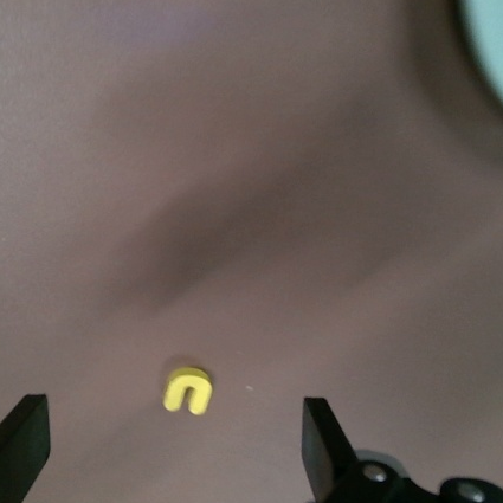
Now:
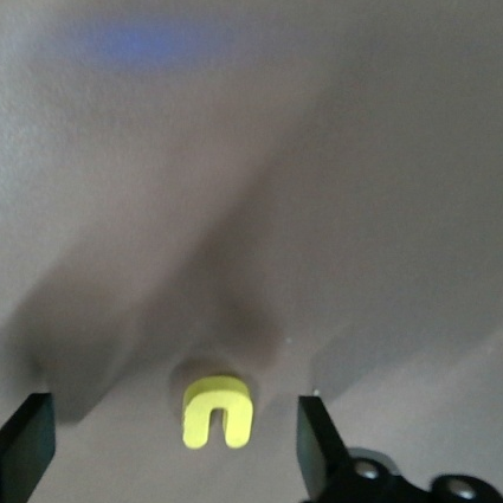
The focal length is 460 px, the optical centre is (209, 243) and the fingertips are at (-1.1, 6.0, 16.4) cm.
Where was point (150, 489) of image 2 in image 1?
[135, 435]
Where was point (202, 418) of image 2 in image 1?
[179, 392]
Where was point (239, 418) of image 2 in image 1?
[201, 395]
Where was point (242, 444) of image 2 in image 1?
[200, 413]
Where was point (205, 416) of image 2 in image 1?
[181, 390]
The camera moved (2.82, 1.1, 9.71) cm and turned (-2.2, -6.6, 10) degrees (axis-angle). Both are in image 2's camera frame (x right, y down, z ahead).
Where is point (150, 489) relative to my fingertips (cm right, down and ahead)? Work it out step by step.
Same point in image 1: (135, 435)
Lens distortion: small
Without the rotation = (135, 435) rotated by (2.2, 6.6, -10) degrees = (221, 418)
Shift in x = 221 - 150 = 71 px
Pixels from centre = 221 - 209 = 12 px
Depth = (focal length * move right - pixels from centre * move ahead) / shift = (460 * 2.82 - 12 * 9.71) / 71 = (1297.2 - 116.52) / 71 = 1180.68 / 71 = 16.6 cm
Right of the camera = (x - centre x) * depth / focal length = (150 - 209) * 16.6 / 460 = -2.1 cm
Down from the camera = (y - centre y) * depth / focal length = (489 - 243) * 16.6 / 460 = 8.9 cm
From the fingertips = (right, down, depth) - fingertips = (-2.1, 8.9, 16.6) - (-1.1, 6.0, 16.4) = (-1.0, 2.9, 0.2) cm
Is that point where the fingertips would close? no
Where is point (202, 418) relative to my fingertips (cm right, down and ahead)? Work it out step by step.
Same point in image 1: (179, 392)
Lens distortion: small
Without the rotation = (179, 392) rotated by (2.2, 6.6, -10) degrees = (256, 371)
Shift in x = 256 - 202 = 54 px
Pixels from centre = 256 - 209 = 47 px
Depth = (focal length * move right - pixels from centre * move ahead) / shift = (460 * 2.82 - 47 * 9.71) / 54 = (1297.2 - 456.37) / 54 = 840.83 / 54 = 15.6 cm
Right of the camera = (x - centre x) * depth / focal length = (202 - 209) * 15.6 / 460 = -0.2 cm
Down from the camera = (y - centre y) * depth / focal length = (418 - 243) * 15.6 / 460 = 5.9 cm
From the fingertips = (right, down, depth) - fingertips = (-0.2, 5.9, 15.6) - (-1.1, 6.0, 16.4) = (0.9, -0.1, -0.8) cm
Is that point where the fingertips would close? yes
